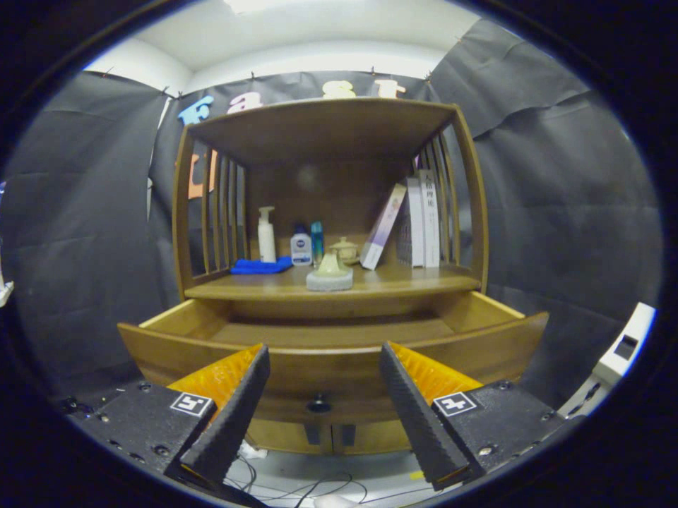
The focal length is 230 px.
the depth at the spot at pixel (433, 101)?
Roughly 105.3 centimeters
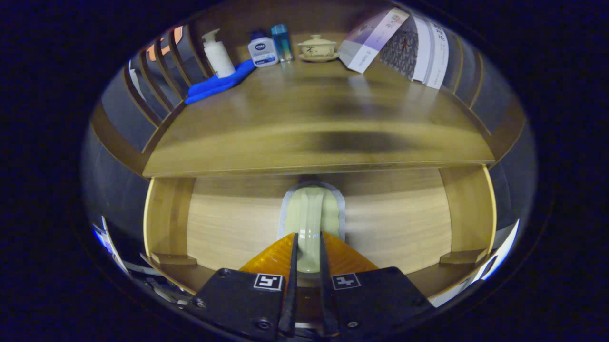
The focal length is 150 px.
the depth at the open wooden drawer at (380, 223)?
Roughly 17.5 centimeters
